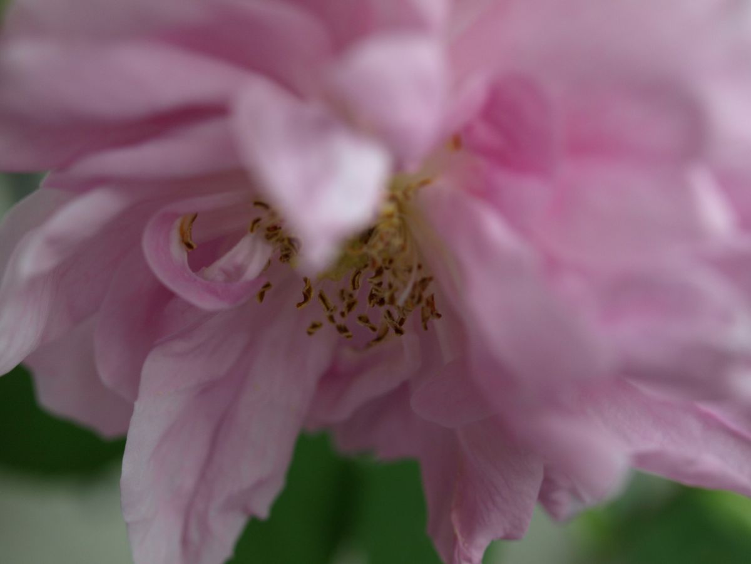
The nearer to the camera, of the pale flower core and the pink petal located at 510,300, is the pink petal.
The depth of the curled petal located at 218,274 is 4.6 in.
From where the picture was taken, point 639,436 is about 4.3 in away.
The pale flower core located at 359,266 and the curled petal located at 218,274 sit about 0.6 in from each other.
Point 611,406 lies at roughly 4.4 in from the camera.
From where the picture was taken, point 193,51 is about 3.8 in away.
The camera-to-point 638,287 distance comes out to 3.5 in.
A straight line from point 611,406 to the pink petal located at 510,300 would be 1.1 in long.
